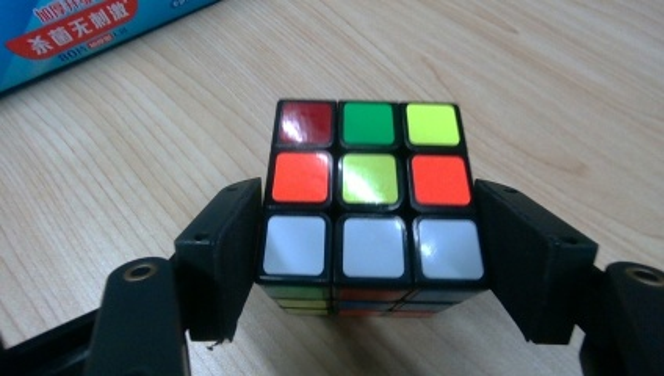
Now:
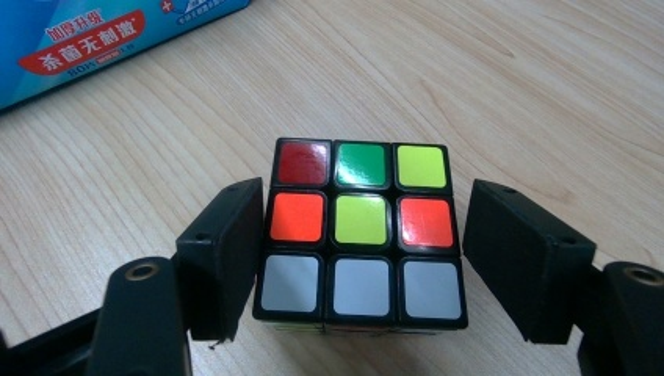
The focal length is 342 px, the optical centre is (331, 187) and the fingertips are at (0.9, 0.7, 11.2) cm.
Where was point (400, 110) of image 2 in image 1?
[402, 87]
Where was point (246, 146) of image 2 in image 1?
[245, 127]
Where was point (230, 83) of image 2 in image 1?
[227, 66]
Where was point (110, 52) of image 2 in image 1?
[102, 36]
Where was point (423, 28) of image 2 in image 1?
[423, 8]
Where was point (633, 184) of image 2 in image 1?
[648, 154]
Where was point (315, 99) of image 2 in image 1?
[315, 79]
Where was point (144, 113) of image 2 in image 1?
[138, 97]
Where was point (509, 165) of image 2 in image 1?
[519, 139]
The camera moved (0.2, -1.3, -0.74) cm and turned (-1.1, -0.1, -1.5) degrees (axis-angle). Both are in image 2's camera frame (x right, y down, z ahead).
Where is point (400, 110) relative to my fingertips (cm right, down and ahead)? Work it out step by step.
Same point in image 1: (402, 87)
Lens distortion: small
Corrected for the turn = (402, 87) rotated by (1.1, 0.1, 1.5) degrees = (406, 82)
Shift in y = 82 − 110 = -28 px
Pixels from centre = 82 − 187 = -105 px
Depth = (focal length × move down − pixels from centre × move ahead) / shift = (342 × (-1.3) − (-105) × (-0.74)) / (-28) = (-444.6 − 77.7) / (-28) = -522.3 / (-28) = 18.7 cm
Right of the camera = (x − centre x) × depth / focal length = (400 − 331) × 18.7 / 342 = 3.8 cm
Down from the camera = (y − centre y) × depth / focal length = (110 − 187) × 18.7 / 342 = -4.2 cm
Offset = (right, down, depth) − fingertips = (3.8, -4.2, 18.7) − (0.9, 0.7, 11.2) = (2.9, -4.9, 7.5) cm
Between the fingers? no
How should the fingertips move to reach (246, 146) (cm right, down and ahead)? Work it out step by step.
Same point in image 1: (245, 127)
Lens distortion: small
Corrected for the turn = (245, 127) rotated by (1.1, 0.1, 1.5) degrees = (247, 118)
Shift in y = 118 − 146 = -28 px
Pixels from centre = 118 − 187 = -69 px
Depth = (focal length × move down − pixels from centre × move ahead) / shift = (342 × (-1.3) − (-69) × (-0.74)) / (-28) = (-444.6 − 51.06) / (-28) = -495.66 / (-28) = 17.7 cm
Right of the camera = (x − centre x) × depth / focal length = (246 − 331) × 17.7 / 342 = -4.4 cm
Down from the camera = (y − centre y) × depth / focal length = (146 − 187) × 17.7 / 342 = -2.1 cm
Offset = (right, down, depth) − fingertips = (-4.4, -2.1, 17.7) − (0.9, 0.7, 11.2) = (-5.3, -2.8, 6.5) cm
Between the fingers? no
